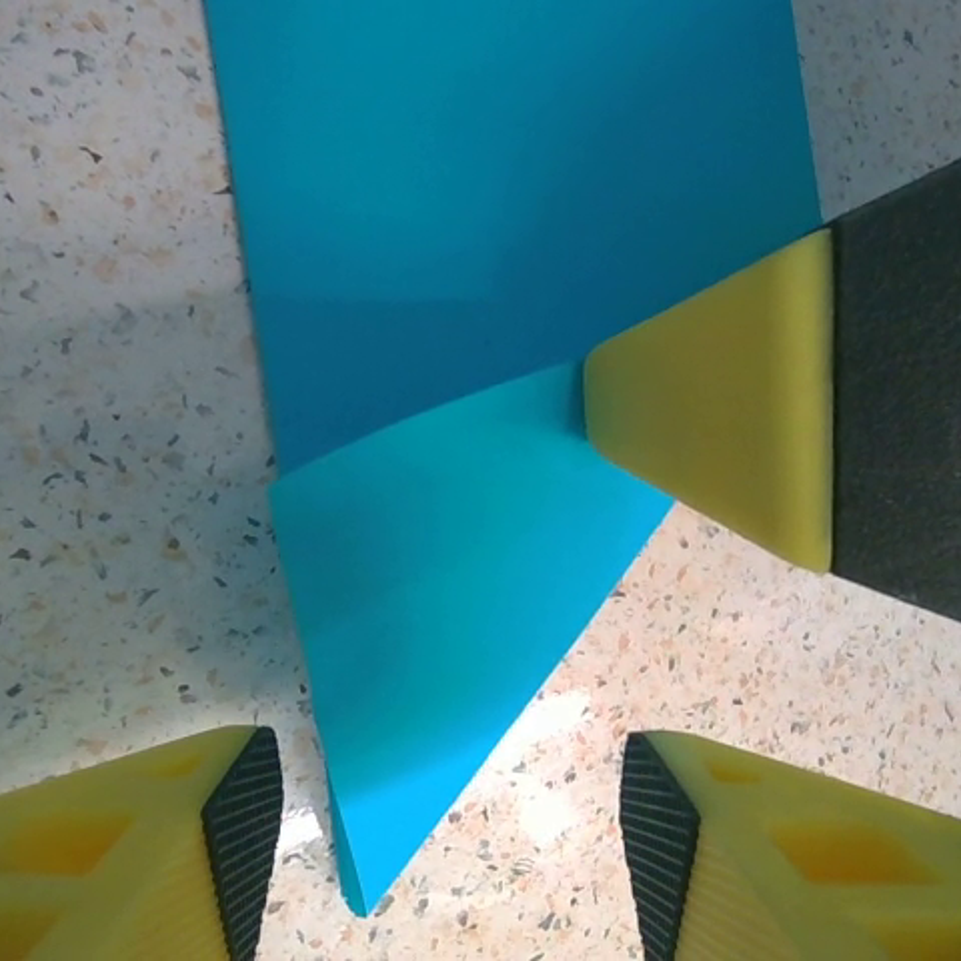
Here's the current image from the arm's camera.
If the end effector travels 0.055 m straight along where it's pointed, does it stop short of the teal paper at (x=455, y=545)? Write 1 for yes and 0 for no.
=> 0
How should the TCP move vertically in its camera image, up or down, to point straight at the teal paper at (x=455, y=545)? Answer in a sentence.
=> Seen from the hand camera, aiming at the teal paper at (x=455, y=545) calls for a shift up.
